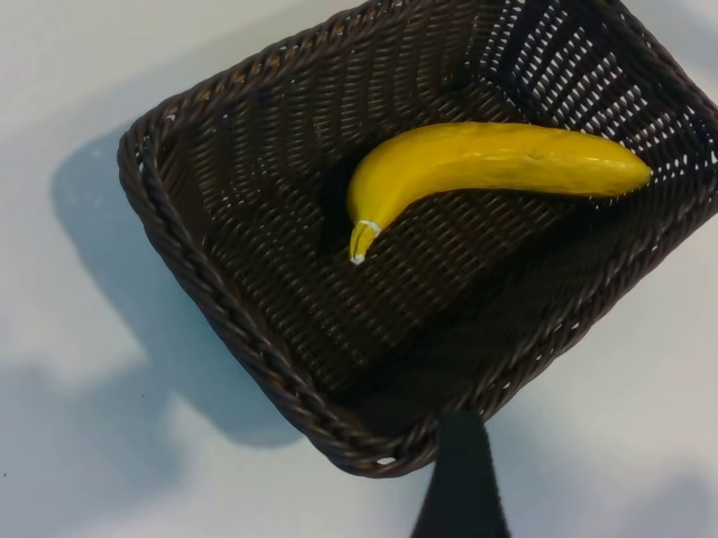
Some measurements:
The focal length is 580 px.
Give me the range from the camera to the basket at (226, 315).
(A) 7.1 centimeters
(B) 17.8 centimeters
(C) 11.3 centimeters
B
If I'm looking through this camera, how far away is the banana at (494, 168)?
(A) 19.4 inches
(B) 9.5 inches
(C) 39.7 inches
B
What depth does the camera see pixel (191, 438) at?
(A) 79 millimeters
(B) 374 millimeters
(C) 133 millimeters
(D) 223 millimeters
D
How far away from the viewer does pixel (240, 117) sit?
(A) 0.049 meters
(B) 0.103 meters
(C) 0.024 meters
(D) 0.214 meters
D
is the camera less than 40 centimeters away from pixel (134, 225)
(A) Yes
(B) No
A
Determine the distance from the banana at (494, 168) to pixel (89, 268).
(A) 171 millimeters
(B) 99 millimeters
A
